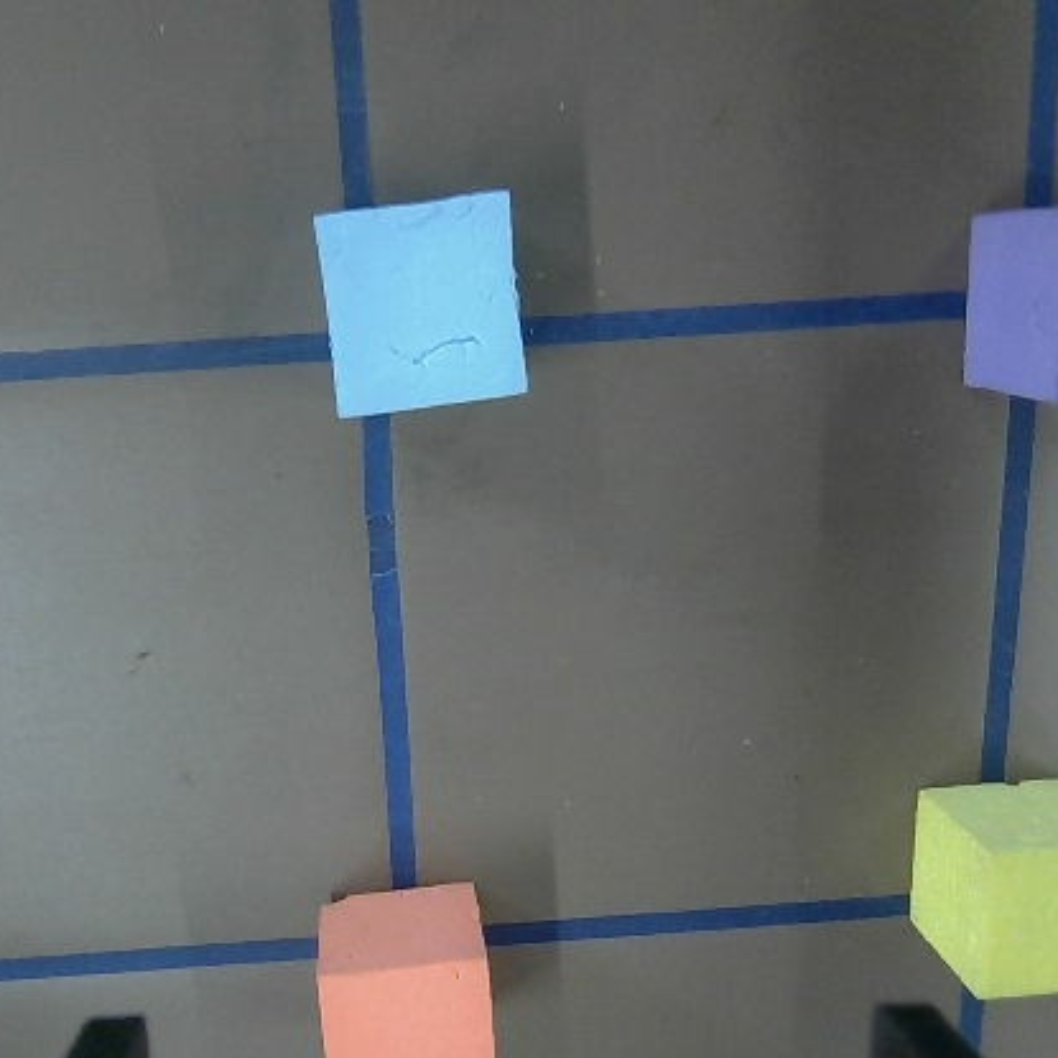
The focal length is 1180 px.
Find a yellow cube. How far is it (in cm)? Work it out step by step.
Location: (1031, 893)
Endpoints: (1033, 783), (1033, 992)
Apparent span = 992 - 783 = 209 px
True span ~ 8.0 cm
Distance from the camera = focal length * true span / apparent span = 1180 * 8.0 / 209 = 45.2 cm
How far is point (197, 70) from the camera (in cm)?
39.1
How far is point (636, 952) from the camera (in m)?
0.484
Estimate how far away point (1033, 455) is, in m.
0.435
